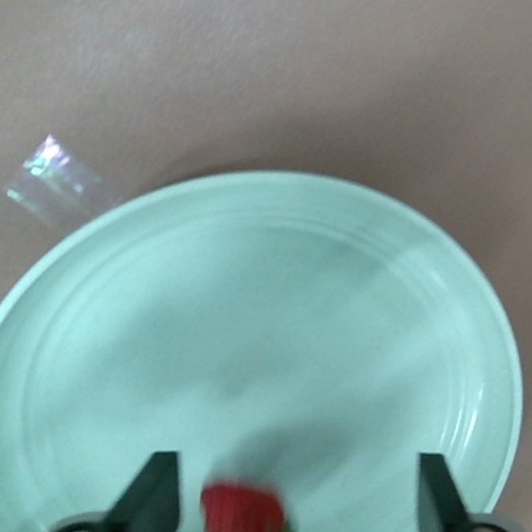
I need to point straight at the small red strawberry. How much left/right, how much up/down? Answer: 20 mm to the left, 28 mm down
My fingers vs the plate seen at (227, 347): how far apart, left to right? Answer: 29 mm to the left
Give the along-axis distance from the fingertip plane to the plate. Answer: approx. 44 mm
